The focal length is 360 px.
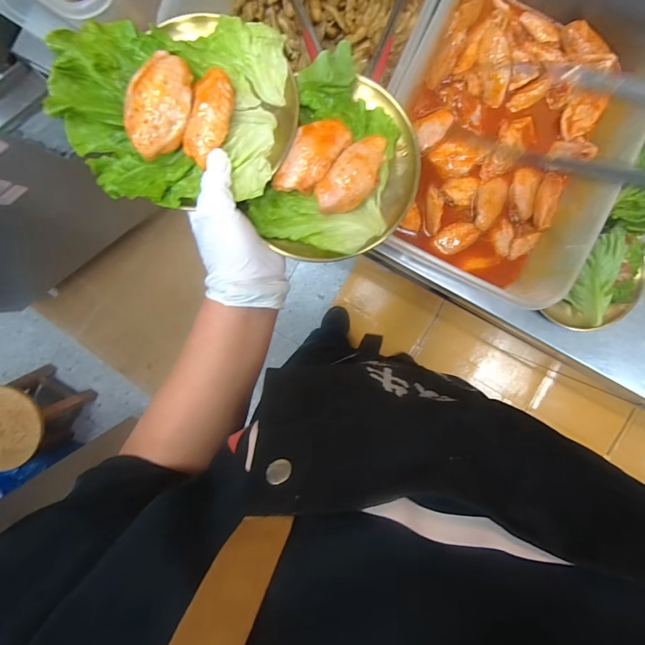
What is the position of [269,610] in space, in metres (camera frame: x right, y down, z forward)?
(-0.019, 0.107, 0.146)

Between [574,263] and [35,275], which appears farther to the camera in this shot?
[35,275]

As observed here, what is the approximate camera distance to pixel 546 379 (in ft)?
4.287

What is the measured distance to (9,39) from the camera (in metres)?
0.473

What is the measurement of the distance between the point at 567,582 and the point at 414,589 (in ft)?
0.215

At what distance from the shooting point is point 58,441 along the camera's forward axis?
129.7cm

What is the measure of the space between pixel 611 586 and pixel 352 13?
1.779ft

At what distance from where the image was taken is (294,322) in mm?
1291

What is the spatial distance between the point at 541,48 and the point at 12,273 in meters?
1.553

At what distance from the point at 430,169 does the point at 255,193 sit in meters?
0.243

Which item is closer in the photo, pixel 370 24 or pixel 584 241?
pixel 584 241

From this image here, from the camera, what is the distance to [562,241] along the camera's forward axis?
38.1 centimetres

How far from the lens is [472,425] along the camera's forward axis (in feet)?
0.678

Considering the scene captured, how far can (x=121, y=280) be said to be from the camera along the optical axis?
4.011ft

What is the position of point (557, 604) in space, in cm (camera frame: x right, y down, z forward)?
(9.6, 11.3, 15.0)

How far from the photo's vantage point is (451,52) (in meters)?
0.381

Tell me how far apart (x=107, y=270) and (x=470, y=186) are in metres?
1.187

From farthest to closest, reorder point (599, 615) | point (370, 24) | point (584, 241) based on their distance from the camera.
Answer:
point (370, 24)
point (584, 241)
point (599, 615)

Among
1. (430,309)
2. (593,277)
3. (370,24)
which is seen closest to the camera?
(370,24)

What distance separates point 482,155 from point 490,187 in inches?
1.59

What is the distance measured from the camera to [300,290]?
1291mm

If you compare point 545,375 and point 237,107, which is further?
point 545,375

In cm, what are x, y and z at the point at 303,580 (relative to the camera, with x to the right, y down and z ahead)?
(-0.7, 10.2, 15.3)
